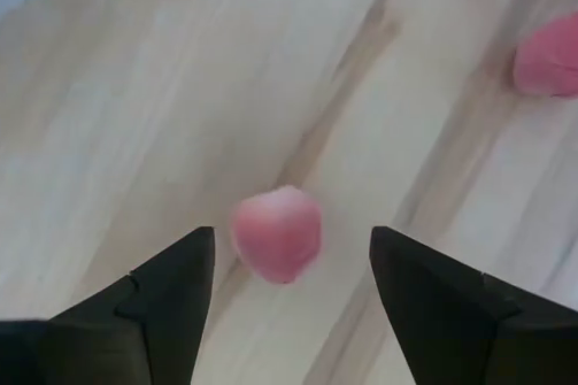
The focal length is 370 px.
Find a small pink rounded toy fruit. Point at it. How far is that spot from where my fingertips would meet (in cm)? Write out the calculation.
Where the fingertips would meet: pixel (295, 246), depth ≈ 11.0 cm
Small pink rounded toy fruit: pixel (569, 61), depth ≈ 12.2 cm
Forward = object depth - fingertip depth = 12.2 - 11.0 = 1.2 cm
Right of the fingertips ≈ 9.2 cm
Down from the fingertips ≈ -5.9 cm
Distance = sqrt(forward^2 + right^2 + down^2) = sqrt(1.2^2 + 9.2^2 + (-5.9)^2) = 11.0 cm
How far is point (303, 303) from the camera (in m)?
0.14
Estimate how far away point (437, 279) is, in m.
0.07
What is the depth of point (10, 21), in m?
0.13
